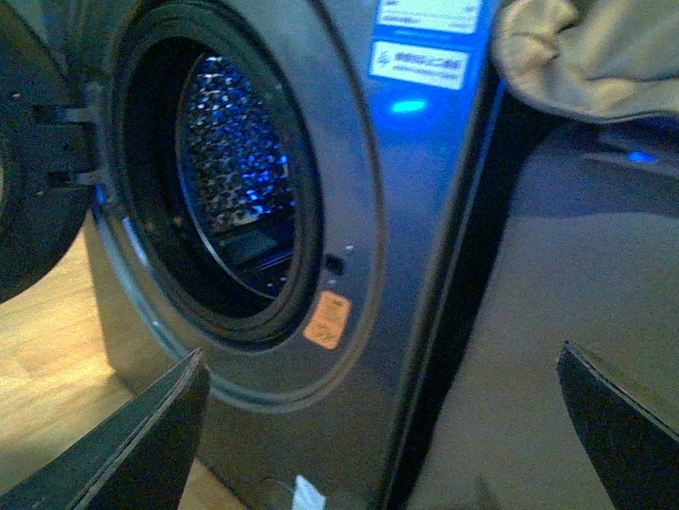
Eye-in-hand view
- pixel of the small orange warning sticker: <327, 320>
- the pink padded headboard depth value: Not in this picture
